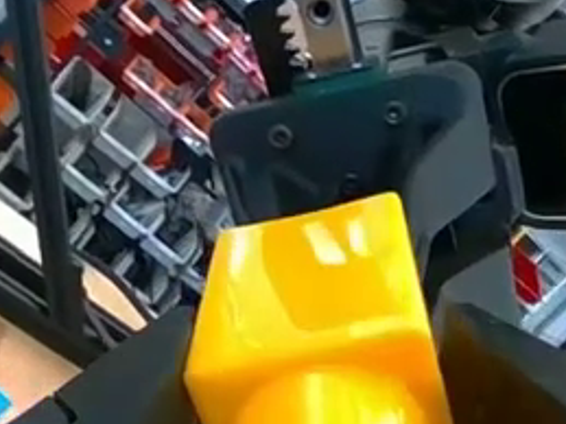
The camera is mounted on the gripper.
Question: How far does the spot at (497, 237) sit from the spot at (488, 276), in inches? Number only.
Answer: 0.5

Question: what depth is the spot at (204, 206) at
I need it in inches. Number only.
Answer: 88.1

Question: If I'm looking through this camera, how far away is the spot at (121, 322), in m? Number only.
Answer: 0.609

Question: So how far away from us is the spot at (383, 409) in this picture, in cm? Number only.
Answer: 8.0

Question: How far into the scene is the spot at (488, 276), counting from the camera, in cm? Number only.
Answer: 16.2

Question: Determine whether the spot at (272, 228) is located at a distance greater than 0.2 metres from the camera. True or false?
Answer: false

